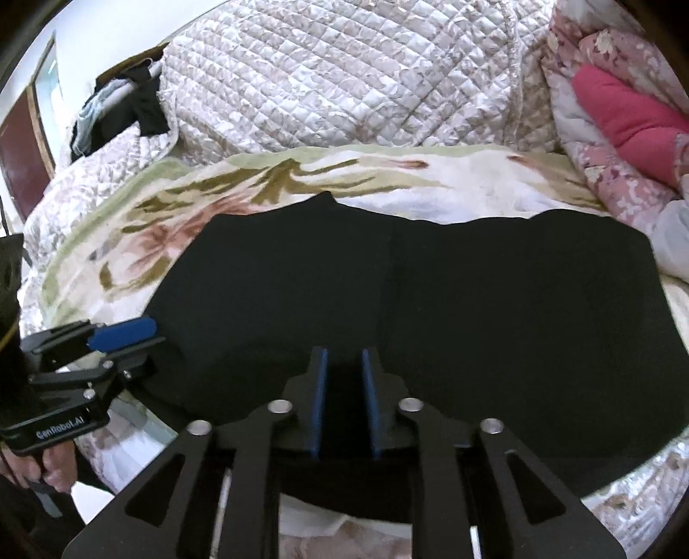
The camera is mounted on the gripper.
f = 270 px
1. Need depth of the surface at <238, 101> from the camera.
44.0 centimetres
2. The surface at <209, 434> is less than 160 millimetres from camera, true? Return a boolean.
true
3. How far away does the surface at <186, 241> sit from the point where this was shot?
26.3 centimetres
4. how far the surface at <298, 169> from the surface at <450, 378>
38.5 centimetres
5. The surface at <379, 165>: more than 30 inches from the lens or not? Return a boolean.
false
